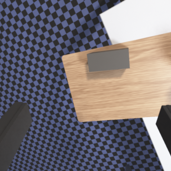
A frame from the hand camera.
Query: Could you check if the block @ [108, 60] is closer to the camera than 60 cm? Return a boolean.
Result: true
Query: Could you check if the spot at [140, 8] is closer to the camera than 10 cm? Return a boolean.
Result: false
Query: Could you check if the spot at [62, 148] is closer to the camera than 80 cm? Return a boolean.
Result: false
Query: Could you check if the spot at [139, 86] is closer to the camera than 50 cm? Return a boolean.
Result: true
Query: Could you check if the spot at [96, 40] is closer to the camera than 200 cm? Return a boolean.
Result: true
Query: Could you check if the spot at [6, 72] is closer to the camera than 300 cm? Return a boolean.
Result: true
